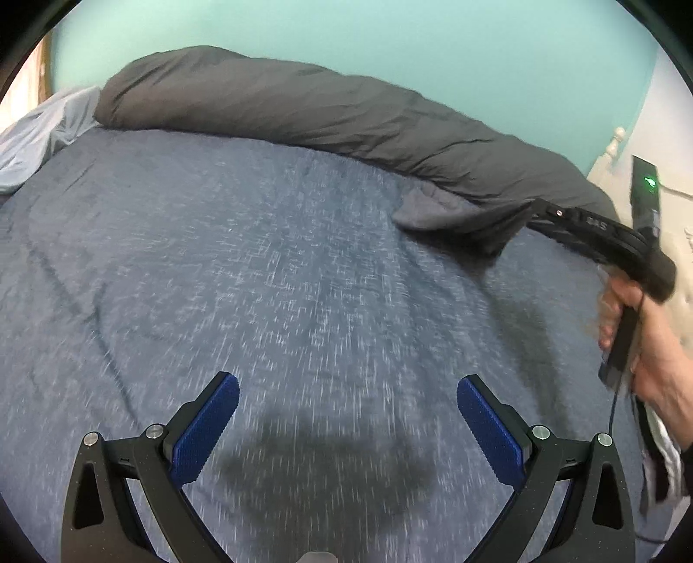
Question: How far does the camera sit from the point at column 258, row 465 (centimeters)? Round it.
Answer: 17 cm

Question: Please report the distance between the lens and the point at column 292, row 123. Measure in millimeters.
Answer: 463 mm

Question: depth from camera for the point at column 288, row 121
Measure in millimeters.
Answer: 460 mm

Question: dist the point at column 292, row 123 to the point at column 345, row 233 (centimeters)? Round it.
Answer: 30 cm

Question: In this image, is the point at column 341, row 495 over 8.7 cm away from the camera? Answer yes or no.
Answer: yes

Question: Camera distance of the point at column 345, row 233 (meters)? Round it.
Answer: 0.37 m

